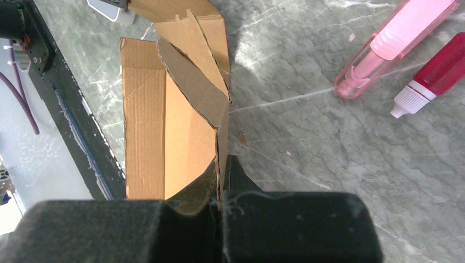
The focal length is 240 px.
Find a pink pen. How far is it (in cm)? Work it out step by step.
Position in the image: (419, 15)
Opposite edges: (380, 27), (405, 54)
Size in the image = √((405 - 380)² + (54 - 27)²) = 37 px
Physical size ≈ 2.4 cm
Depth = focal length · physical size / size in the image = 240 · 2.4 / 37 = 15.6 cm
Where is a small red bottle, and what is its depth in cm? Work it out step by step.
Position in the image: (441, 73)
Opposite edges: (423, 67), (446, 91)
Size in the image = √((446 - 423)² + (91 - 67)²) = 33 px
Physical size ≈ 2.0 cm
Depth = focal length · physical size / size in the image = 240 · 2.0 / 33 = 14.5 cm
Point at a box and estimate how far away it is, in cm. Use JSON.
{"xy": [176, 99], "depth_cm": 25.8}
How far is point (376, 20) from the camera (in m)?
0.168
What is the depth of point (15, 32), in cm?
41.4
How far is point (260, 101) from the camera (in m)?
0.226
